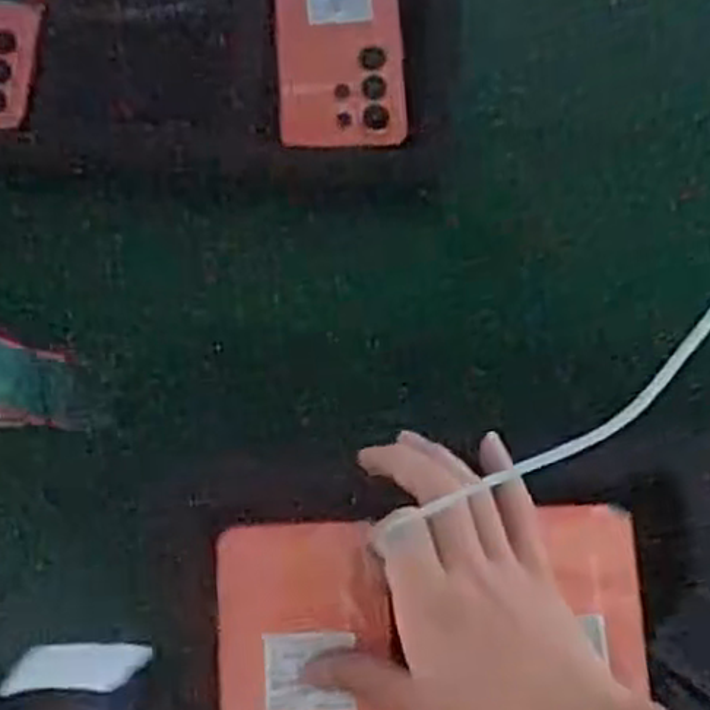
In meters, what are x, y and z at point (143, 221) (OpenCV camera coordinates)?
(-0.126, -0.079, 0.614)

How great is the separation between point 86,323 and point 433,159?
226mm

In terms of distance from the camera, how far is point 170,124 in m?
0.637

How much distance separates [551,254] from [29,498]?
0.326 meters

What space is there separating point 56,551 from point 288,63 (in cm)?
32.6

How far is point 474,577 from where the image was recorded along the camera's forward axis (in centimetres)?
40.9

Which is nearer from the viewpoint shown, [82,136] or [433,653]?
[433,653]

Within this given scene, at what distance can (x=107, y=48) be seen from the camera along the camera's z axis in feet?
2.111

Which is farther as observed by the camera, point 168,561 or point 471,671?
point 168,561

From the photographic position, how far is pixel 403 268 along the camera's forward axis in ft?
2.016

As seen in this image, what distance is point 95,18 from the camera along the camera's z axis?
2.119ft

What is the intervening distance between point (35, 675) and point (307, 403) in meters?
0.254

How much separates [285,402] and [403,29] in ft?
0.809

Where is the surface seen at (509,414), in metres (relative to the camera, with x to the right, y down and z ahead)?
(0.087, 0.034, 0.587)

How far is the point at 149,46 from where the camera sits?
64.8 centimetres

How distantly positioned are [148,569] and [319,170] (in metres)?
0.259

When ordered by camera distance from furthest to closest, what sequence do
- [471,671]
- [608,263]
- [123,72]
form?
[123,72]
[608,263]
[471,671]

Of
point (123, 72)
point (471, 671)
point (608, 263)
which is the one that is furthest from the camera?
point (123, 72)

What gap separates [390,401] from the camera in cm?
60.4

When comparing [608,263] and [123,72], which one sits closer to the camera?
[608,263]

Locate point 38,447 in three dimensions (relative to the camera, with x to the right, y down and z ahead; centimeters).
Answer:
(-17.9, 5.2, 57.6)

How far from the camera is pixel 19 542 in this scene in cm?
57.0

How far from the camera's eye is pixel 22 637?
561 millimetres
